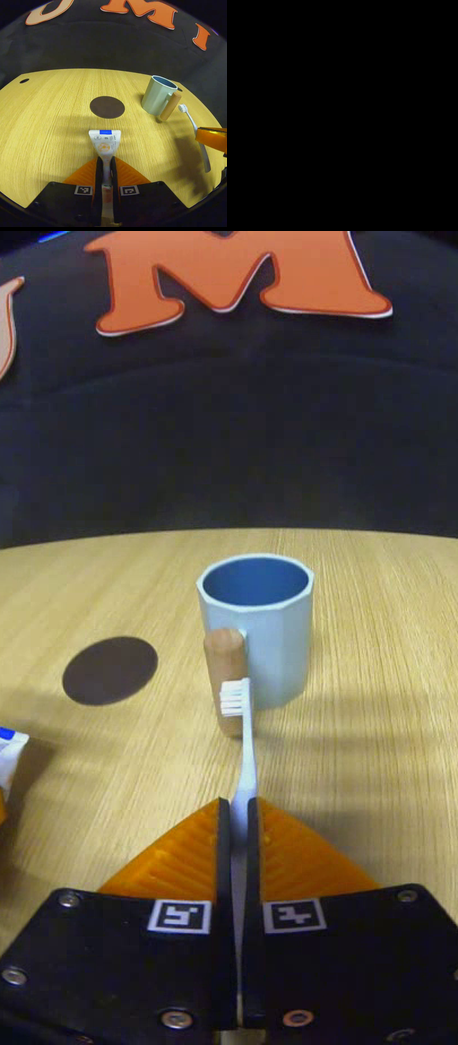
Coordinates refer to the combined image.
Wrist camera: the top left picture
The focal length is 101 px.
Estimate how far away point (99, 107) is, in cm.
26.6
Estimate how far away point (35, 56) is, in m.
0.328
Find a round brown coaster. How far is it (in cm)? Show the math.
Location: (107, 107)
Endpoints: (89, 107), (124, 107)
Apparent size = 124 - 89 = 35 px
Physical size: about 9.6 cm
Depth = focal length * physical size / apparent size = 101 * 9.6 / 35 = 27.7 cm
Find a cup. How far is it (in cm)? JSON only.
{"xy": [158, 94], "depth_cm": 22.0}
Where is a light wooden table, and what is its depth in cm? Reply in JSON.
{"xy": [36, 126], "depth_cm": 19.8}
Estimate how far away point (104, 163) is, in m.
0.116
